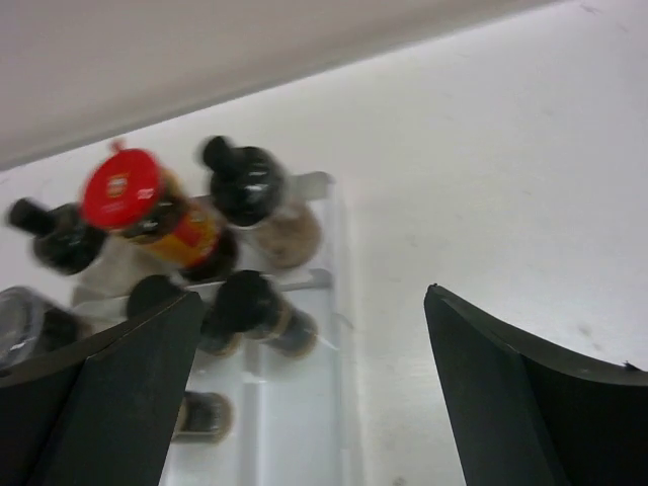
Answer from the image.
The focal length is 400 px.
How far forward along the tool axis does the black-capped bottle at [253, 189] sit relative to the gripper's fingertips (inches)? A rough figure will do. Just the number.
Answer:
5
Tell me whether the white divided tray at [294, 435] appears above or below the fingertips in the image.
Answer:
below
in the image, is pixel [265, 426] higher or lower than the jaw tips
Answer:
lower
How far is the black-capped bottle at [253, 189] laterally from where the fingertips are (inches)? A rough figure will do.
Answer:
left: 2
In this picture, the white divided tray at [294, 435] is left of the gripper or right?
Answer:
left
